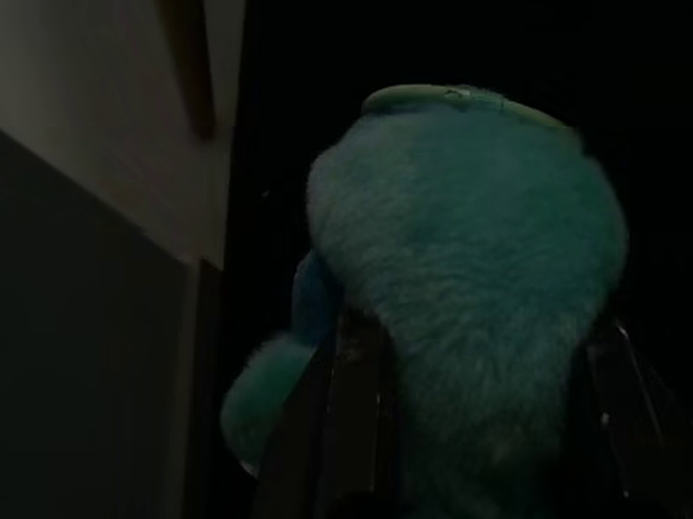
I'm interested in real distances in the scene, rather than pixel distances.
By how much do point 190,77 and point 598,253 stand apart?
2.184 feet

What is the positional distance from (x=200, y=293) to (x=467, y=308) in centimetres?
62.0

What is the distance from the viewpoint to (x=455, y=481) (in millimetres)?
85

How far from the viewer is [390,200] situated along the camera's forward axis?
9.4 centimetres

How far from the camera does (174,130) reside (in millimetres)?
793

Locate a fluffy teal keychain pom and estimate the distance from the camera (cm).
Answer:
(467, 258), 8.7 cm

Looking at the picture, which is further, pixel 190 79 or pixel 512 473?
pixel 190 79

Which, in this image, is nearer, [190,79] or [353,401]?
[353,401]

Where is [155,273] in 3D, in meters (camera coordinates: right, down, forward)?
(-0.157, 0.011, 0.590)

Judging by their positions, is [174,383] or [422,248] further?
[174,383]

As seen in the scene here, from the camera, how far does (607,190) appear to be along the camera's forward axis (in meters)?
0.097

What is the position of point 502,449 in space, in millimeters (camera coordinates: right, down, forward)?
(19, 23, 83)

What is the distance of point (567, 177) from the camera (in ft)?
0.310

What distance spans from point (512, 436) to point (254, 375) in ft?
0.161

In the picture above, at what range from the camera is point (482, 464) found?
84 mm

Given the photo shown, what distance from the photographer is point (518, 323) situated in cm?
8.4

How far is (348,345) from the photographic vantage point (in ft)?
0.289

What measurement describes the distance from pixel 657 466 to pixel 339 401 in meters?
0.036
